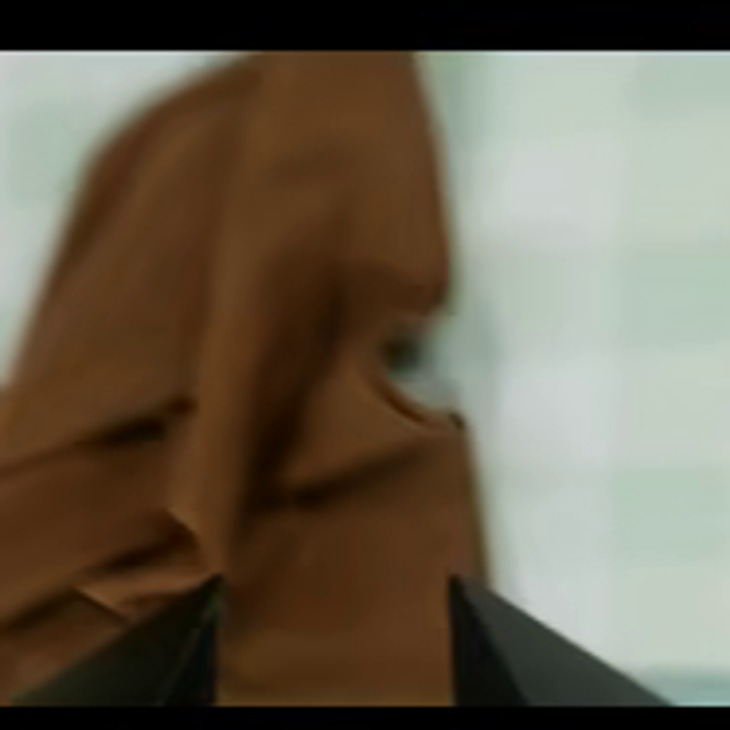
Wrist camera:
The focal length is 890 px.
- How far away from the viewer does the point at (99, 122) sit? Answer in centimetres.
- About 37.3 cm.
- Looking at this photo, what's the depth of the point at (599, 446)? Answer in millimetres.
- About 324 mm.
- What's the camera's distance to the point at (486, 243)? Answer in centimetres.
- About 33.0 cm.
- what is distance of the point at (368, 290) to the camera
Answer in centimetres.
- About 34.1 cm.
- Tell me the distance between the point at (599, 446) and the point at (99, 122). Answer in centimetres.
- About 23.8 cm.
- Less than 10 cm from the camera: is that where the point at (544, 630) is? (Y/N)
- N.
